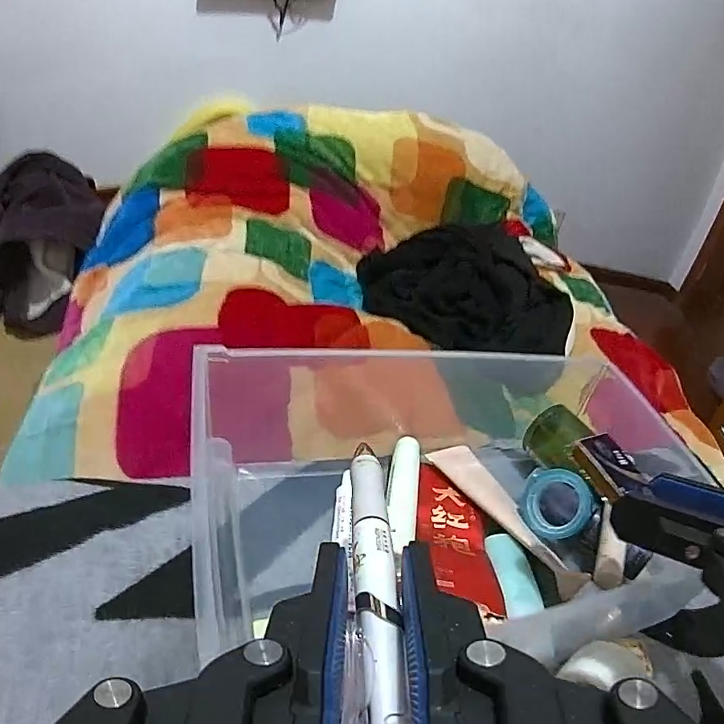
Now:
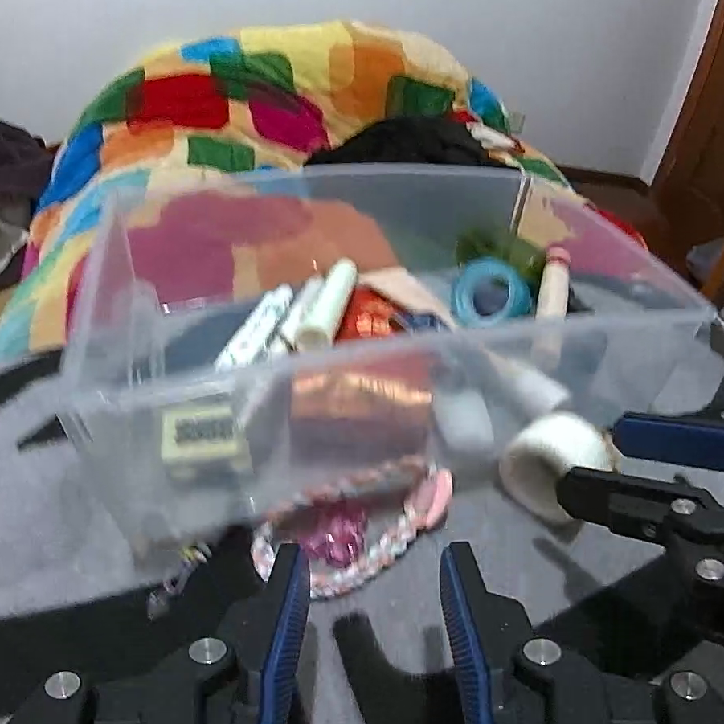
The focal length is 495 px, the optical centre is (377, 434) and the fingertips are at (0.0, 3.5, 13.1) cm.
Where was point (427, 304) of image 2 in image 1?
[491, 494]
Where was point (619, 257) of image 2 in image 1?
[670, 453]
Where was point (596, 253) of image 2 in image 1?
[651, 445]
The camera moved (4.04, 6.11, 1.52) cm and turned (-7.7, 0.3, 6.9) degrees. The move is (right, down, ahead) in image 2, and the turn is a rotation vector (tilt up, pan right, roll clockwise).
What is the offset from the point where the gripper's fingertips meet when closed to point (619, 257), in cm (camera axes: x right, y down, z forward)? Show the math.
In image 1: (670, 453)
Lens distortion: too large to triangulate
Depth: about 23.0 cm
Right of the camera: about 12.9 cm
Down from the camera: about -9.4 cm
From the fingertips = (right, down, depth) - fingertips = (12.9, -9.4, 23.0) - (0.0, 3.5, 13.1) = (12.9, -12.9, 9.9) cm
Between the fingers? no
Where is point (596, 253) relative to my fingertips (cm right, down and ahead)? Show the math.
In image 1: (651, 445)
Lens distortion: too large to triangulate
Depth: about 24.5 cm
Right of the camera: about 12.3 cm
Down from the camera: about -10.1 cm
From the fingertips = (right, down, depth) - fingertips = (12.3, -10.1, 24.5) - (0.0, 3.5, 13.1) = (12.3, -13.6, 11.4) cm
Between the fingers? no
